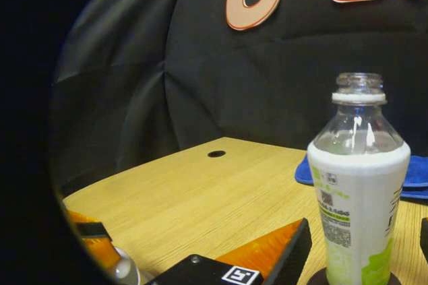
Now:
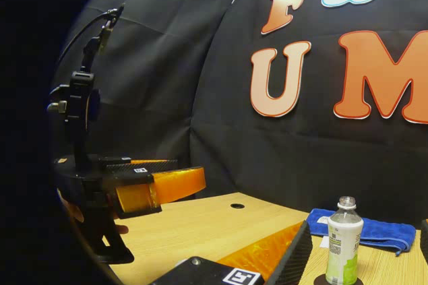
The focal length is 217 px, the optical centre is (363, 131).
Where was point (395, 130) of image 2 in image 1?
[426, 10]
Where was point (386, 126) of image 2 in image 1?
[412, 6]
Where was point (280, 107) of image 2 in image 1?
[260, 12]
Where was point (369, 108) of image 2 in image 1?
out of view
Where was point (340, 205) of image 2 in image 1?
[336, 88]
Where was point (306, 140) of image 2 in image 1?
[295, 45]
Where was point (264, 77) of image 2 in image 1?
out of view
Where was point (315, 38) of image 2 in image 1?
out of view
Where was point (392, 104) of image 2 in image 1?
out of view
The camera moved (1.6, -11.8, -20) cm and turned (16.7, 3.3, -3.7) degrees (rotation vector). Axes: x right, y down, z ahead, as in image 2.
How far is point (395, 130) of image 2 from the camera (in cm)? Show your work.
Match in image 1: (426, 10)
Lens distortion: too large to triangulate
Depth ≈ 55.5 cm
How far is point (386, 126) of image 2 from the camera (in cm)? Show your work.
Match in image 1: (412, 6)
Lens distortion: too large to triangulate
Depth ≈ 56.1 cm
